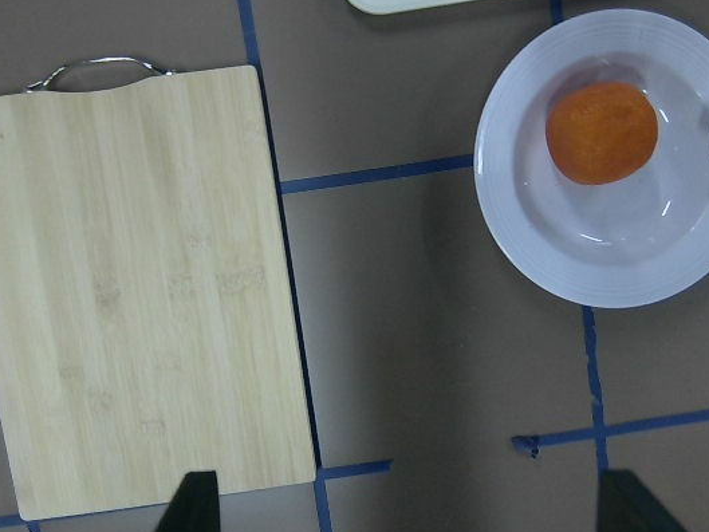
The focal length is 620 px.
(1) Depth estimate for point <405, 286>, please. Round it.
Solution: It's about 51 cm away.
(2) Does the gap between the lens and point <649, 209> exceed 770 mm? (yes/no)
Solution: no
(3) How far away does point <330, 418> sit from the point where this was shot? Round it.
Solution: It's roughly 52 cm from the lens.
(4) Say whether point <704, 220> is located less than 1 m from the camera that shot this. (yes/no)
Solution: yes
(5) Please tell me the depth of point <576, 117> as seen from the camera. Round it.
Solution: I'd say 44 cm.
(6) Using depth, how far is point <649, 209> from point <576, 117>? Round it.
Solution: About 12 cm apart.
